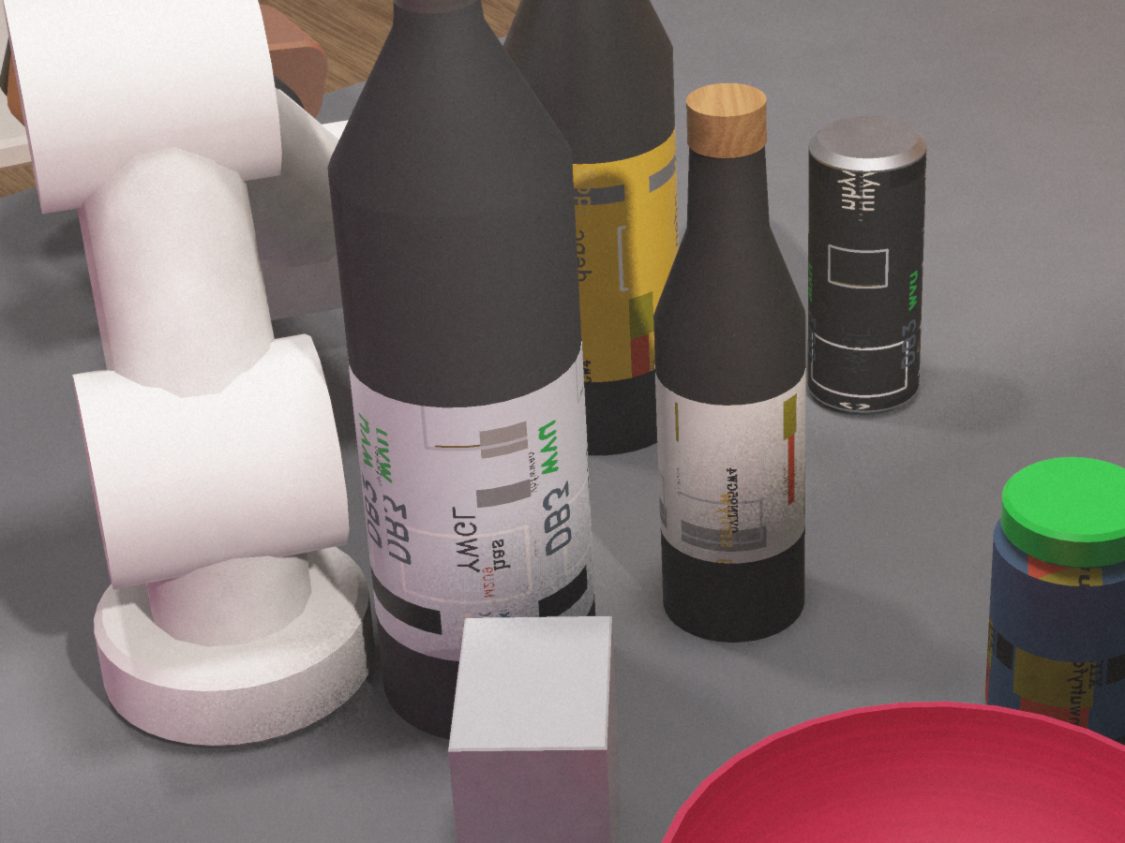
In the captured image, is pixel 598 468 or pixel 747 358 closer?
pixel 747 358

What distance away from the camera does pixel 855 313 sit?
1.13 m

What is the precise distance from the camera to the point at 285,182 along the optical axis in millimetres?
1016

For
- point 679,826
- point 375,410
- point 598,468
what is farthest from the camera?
point 598,468

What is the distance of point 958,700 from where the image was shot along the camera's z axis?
978mm

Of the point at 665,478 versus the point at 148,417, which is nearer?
the point at 148,417

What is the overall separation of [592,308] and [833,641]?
7.61 inches

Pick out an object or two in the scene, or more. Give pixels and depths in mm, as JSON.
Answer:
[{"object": "jar", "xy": [1060, 595], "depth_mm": 905}, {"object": "can", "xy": [865, 263], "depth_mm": 1116}]

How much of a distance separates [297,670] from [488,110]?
0.811 ft

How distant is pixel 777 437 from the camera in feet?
3.19

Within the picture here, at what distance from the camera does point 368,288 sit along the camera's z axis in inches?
34.50

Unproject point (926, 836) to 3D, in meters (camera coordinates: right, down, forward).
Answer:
(0.131, 0.150, 0.887)

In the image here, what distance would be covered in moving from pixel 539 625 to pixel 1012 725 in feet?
0.57

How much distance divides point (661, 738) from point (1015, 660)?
0.14 meters

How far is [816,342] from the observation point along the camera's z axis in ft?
3.79

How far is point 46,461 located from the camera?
1.16 metres

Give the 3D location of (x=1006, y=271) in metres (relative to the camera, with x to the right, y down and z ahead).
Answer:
(0.230, -0.078, 1.277)

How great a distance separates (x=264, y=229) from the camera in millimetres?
1037
